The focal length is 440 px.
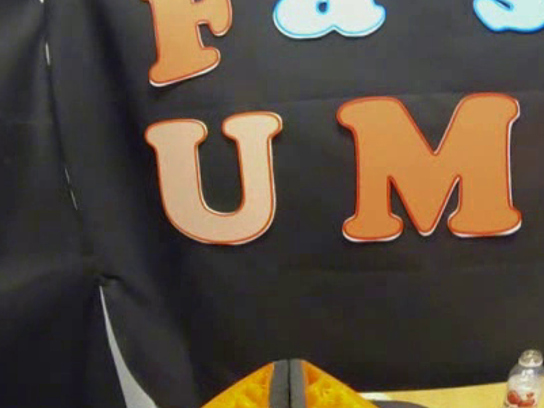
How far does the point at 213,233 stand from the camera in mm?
916

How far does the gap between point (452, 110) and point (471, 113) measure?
1.46 inches

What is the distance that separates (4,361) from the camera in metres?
0.669

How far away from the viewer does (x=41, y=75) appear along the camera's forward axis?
91.0 cm

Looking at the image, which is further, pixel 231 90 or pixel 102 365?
pixel 102 365

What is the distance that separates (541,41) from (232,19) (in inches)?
25.20

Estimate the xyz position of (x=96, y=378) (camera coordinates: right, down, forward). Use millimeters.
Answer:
(-431, 496, 931)

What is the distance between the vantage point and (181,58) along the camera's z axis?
0.865 metres

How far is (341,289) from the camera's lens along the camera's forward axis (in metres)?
0.848

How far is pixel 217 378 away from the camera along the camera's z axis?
1034 millimetres

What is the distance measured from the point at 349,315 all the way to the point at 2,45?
1016 mm

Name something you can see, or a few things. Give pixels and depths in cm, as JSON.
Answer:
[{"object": "small bottle", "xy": [522, 392], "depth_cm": 52.4}]

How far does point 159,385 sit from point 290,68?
955 millimetres

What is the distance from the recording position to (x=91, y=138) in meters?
0.953

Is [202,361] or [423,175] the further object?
[202,361]

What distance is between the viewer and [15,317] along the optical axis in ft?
2.365

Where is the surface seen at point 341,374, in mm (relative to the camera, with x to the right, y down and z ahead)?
(150, 429, 880)
